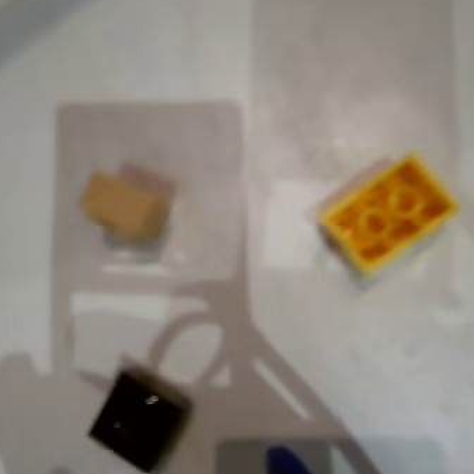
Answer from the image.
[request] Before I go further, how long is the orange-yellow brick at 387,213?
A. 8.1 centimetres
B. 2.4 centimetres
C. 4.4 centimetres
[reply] B. 2.4 centimetres
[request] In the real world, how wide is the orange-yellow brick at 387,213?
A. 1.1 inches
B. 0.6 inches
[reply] B. 0.6 inches
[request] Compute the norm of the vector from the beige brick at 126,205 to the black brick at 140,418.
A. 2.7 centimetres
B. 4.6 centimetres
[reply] B. 4.6 centimetres
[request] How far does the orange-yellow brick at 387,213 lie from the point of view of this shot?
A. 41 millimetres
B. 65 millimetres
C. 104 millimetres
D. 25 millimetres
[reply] C. 104 millimetres
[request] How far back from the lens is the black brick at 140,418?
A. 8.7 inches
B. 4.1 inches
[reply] B. 4.1 inches
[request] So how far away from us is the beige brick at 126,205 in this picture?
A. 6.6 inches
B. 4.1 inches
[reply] B. 4.1 inches
